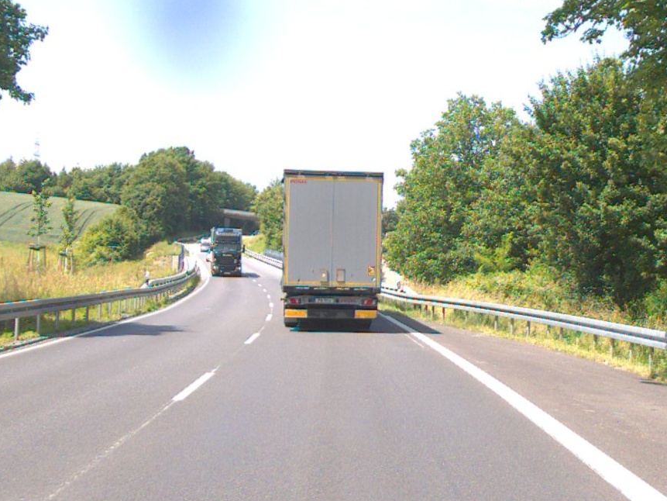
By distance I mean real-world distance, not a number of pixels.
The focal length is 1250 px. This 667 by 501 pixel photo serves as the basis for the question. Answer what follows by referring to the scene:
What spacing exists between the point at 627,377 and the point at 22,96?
19.5m

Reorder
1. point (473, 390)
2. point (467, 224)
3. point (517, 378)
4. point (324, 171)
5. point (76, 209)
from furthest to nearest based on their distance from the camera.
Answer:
point (467, 224), point (76, 209), point (324, 171), point (517, 378), point (473, 390)

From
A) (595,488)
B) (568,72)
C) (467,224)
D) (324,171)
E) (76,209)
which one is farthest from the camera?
(467,224)

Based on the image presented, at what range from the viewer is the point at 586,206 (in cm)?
3566

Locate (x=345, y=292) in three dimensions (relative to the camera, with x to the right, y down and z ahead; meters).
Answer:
(0.30, 1.02, 31.83)

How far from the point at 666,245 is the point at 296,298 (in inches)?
442

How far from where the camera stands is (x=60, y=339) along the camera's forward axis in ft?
80.7

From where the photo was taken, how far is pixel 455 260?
7594 centimetres

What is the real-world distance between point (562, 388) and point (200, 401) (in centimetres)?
487

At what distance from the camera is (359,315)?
34.0 metres

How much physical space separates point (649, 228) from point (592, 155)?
9.35ft

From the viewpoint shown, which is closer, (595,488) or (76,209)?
(595,488)

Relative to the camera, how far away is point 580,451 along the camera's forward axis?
10123mm

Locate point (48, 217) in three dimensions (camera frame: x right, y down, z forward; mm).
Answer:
(-11005, -1218, 49396)

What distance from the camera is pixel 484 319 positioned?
1409 inches

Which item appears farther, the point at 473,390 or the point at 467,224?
the point at 467,224

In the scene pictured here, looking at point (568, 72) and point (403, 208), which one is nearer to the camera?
point (568, 72)

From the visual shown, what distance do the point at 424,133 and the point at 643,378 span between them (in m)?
60.4

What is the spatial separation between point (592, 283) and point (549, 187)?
177 inches

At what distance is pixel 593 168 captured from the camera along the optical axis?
36748 millimetres

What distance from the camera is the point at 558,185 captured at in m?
38.2

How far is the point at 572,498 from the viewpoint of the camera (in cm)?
809

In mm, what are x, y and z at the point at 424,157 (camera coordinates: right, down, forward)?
(5640, -5475, 77642)
